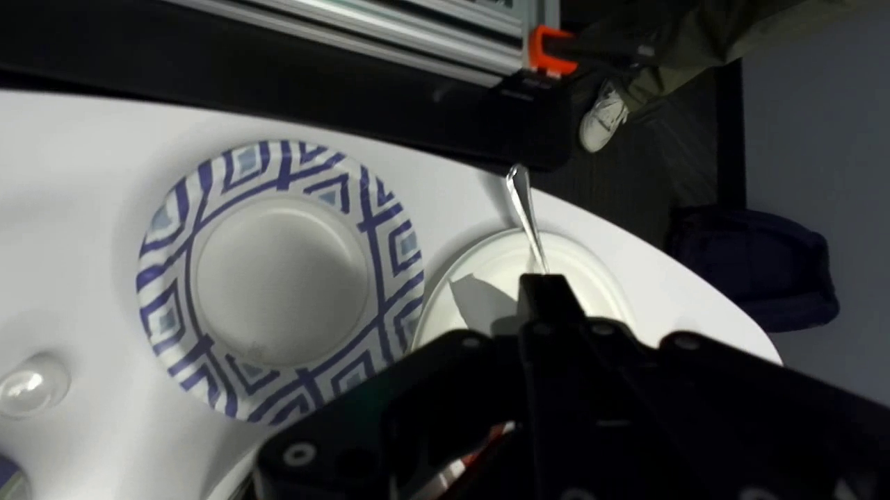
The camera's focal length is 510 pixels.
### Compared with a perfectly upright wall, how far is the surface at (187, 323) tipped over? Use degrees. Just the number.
26

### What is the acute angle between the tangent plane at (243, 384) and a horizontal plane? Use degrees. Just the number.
65

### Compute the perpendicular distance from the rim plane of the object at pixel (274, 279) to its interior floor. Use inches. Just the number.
1.3

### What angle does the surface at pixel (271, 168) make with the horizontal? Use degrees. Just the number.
62

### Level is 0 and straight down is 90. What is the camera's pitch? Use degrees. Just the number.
60

